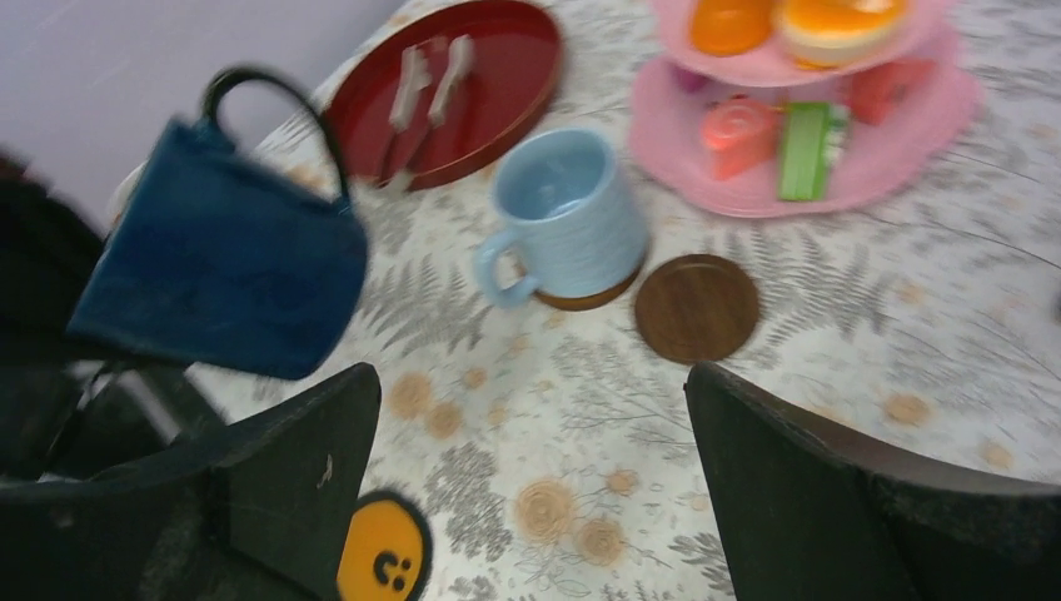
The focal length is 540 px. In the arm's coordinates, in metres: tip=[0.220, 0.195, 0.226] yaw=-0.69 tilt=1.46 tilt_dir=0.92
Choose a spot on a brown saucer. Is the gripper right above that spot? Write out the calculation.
Brown saucer: pixel (697, 297)
Where the gripper would land: (653, 527)
Gap right in the picture ≈ 0.050 m
Gap up in the picture ≈ 0.153 m
Picture right, in the arm's axes = (cos(yaw), sin(yaw)) = (cos(-0.69), sin(-0.69)) = (0.771, -0.637)
Picture up, in the arm's axes = (-sin(yaw), cos(yaw)) = (0.637, 0.771)
Move = gap right * picture right + gap up * picture up = 0.050 * (0.771, -0.637) + 0.153 * (0.637, 0.771) = (0.136, 0.086) m
New position = tip + move = (0.220, 0.195) + (0.136, 0.086) = (0.356, 0.281) m
Distance to move = sqrt(0.136^2 + 0.086^2) = 0.161 m
Lined up (within 0.02 m)? 0.161 >= 0.02, so no
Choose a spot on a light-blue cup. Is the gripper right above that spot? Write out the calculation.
Light-blue cup: pixel (576, 226)
Where the gripper would land: (653, 527)
Gap right in the picture ≈ -0.017 m
Gap up in the picture ≈ 0.170 m
Picture right, in the arm's axes = (cos(yaw), sin(yaw)) = (cos(-0.69), sin(-0.69)) = (0.771, -0.637)
Picture up, in the arm's axes = (-sin(yaw), cos(yaw)) = (0.637, 0.771)
Move = gap right * picture right + gap up * picture up = -0.017 * (0.771, -0.637) + 0.170 * (0.637, 0.771) = (0.095, 0.142) m
New position = tip + move = (0.220, 0.195) + (0.095, 0.142) = (0.315, 0.337) m
Distance to move = sqrt(0.095^2 + 0.142^2) = 0.171 m
Lined up (within 0.02 m)? 0.171 >= 0.02, so no
